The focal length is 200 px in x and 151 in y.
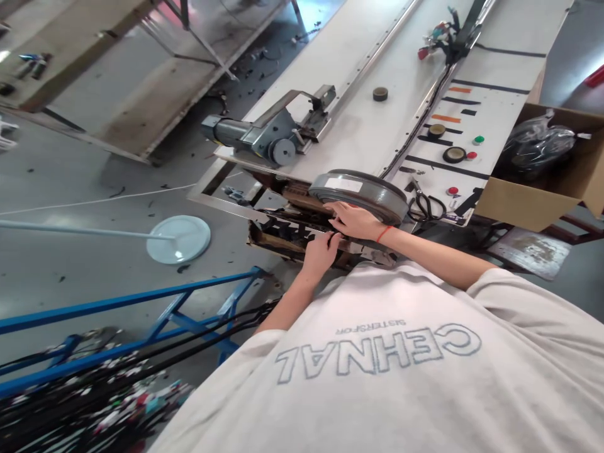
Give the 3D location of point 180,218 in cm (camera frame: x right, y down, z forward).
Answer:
(-96.3, -8.7, 200.5)

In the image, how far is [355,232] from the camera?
37.8 centimetres

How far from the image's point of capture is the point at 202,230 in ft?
5.971

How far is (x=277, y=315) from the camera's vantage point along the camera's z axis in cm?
39.1

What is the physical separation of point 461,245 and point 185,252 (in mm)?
2055

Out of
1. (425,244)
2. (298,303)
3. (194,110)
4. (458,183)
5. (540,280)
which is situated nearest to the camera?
(425,244)

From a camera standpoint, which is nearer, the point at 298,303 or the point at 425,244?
the point at 425,244

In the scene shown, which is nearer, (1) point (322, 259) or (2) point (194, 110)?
(1) point (322, 259)

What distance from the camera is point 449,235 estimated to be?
1081 millimetres

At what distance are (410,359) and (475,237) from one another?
1369 mm

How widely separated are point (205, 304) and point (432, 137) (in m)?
1.892

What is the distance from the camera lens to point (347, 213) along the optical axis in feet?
1.297

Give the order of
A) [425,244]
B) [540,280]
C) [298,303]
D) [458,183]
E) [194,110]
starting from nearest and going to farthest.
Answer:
[425,244] < [298,303] < [458,183] < [540,280] < [194,110]

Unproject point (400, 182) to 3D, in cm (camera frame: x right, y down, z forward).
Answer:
(26.5, -16.1, 49.8)

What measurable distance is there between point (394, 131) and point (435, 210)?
34.9cm

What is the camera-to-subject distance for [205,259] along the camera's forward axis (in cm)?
181.4

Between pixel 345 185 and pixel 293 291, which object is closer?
pixel 345 185

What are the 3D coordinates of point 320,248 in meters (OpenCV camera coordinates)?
(0.040, 0.062, 0.433)

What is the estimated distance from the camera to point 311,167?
1.976 feet

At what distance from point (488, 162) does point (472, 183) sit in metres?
0.098

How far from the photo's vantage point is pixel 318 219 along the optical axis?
3.364 feet

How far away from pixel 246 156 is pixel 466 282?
2.447ft

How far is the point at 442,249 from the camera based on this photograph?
0.288 metres
